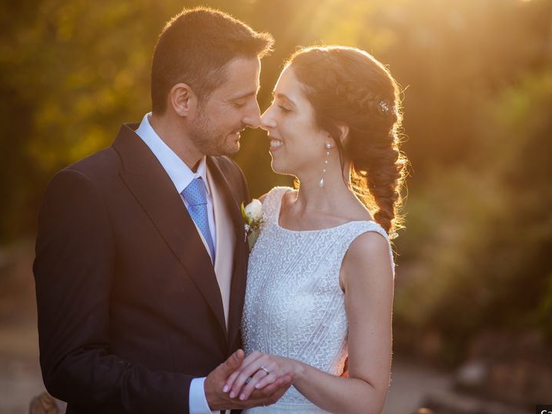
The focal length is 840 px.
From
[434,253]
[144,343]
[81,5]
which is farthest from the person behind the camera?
[434,253]

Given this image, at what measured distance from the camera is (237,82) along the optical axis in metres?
3.44

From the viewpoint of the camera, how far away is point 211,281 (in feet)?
10.2

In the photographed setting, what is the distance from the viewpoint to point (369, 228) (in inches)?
132

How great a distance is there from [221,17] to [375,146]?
845 millimetres

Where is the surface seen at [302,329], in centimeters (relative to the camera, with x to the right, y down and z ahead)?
(11, 50, 344)

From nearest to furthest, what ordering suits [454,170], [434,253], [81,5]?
[81,5] → [434,253] → [454,170]

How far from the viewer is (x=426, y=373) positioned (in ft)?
34.5

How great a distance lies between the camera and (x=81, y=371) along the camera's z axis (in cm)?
277

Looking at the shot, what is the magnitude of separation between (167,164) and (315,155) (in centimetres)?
65

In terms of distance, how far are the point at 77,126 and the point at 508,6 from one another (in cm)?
1805

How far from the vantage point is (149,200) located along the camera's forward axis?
3085 mm

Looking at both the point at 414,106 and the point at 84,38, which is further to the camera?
the point at 414,106

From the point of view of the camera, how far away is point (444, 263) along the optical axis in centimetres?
1127

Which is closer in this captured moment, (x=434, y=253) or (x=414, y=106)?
(x=434, y=253)

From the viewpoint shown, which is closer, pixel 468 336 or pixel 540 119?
pixel 468 336

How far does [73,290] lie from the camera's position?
9.19 ft

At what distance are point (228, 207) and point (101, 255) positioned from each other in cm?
87

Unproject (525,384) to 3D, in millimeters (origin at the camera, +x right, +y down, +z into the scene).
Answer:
(2281, 1622, 7737)

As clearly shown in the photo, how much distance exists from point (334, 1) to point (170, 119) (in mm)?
5751

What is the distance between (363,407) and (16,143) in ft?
38.0

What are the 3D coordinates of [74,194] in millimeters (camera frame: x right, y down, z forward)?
(-696, -44, 2900)

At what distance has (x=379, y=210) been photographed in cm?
374
